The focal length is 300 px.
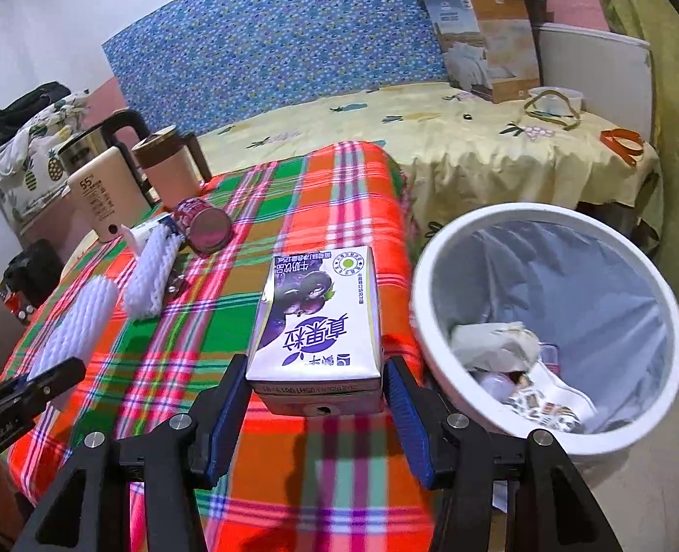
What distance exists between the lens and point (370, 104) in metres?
1.11

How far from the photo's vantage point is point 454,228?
0.25 m

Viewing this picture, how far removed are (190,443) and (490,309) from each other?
12.89 inches

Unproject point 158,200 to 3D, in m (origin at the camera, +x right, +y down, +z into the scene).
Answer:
(-0.365, -0.159, 0.531)

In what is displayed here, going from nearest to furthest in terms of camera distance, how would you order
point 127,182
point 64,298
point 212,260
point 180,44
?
point 212,260 → point 64,298 → point 127,182 → point 180,44

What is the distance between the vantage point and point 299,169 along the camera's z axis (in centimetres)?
43.8

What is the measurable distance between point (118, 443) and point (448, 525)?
0.283ft

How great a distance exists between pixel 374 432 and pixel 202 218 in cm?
26.2

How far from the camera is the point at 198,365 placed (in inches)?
7.79

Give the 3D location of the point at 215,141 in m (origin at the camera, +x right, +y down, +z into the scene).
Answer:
(-0.525, -0.589, 1.150)

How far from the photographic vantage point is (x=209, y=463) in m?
0.06

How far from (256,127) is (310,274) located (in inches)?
49.49

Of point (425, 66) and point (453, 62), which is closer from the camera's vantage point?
point (453, 62)

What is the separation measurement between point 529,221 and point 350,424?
9.99 inches

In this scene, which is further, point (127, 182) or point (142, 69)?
point (142, 69)

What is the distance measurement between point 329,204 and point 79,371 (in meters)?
0.29

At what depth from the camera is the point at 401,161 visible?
0.58m

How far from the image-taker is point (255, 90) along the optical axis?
123.9 centimetres

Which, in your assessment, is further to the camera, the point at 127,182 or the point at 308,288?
the point at 127,182

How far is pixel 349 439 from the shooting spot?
143mm

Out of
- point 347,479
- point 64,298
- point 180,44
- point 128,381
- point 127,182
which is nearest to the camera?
point 347,479

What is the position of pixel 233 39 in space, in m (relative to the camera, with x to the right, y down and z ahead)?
(-0.468, -1.126, 1.051)

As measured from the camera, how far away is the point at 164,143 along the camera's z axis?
0.39 m
